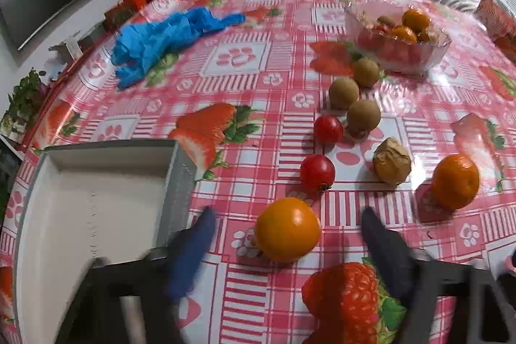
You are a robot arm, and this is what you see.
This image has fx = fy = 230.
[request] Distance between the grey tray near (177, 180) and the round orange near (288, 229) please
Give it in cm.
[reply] 7.6
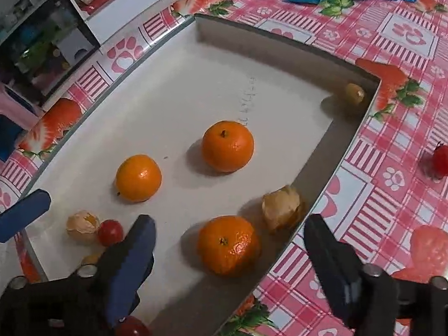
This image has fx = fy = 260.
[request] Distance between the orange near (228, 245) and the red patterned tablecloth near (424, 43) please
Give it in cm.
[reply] 31.3
